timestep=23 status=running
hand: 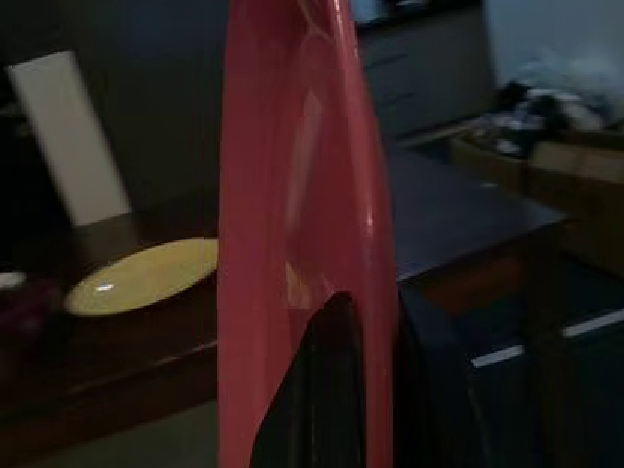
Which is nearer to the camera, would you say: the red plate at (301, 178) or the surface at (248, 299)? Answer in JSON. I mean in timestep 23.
{"result": "red plate at (301, 178)"}
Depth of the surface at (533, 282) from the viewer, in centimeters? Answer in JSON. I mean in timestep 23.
{"result_cm": 62.3}
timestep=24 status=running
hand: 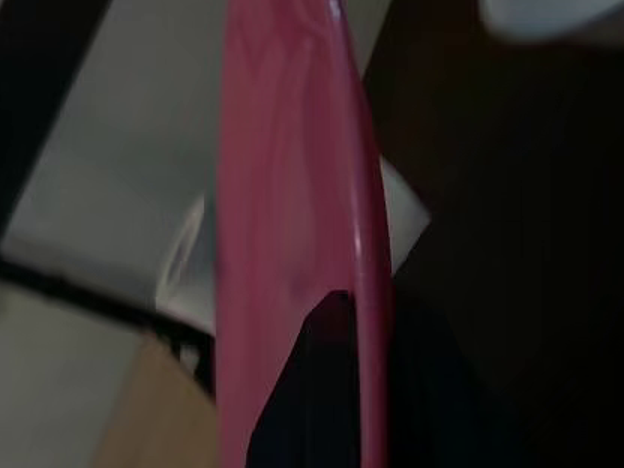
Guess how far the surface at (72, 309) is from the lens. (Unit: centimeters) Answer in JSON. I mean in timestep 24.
{"result_cm": 85.0}
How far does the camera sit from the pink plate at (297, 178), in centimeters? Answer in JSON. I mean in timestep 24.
{"result_cm": 14.3}
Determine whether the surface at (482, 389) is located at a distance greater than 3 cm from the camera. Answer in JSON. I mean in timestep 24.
{"result": true}
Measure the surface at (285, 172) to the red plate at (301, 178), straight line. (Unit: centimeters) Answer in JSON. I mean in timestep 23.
{"result_cm": 1.3}
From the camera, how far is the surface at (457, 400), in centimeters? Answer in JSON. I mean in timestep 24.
{"result_cm": 7.1}
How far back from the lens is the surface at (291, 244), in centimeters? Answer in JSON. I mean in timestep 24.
{"result_cm": 15.0}
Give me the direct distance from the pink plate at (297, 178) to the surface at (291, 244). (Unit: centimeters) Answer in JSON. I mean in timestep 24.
{"result_cm": 1.8}
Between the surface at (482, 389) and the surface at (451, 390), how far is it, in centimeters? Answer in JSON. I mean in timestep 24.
{"result_cm": 0.5}
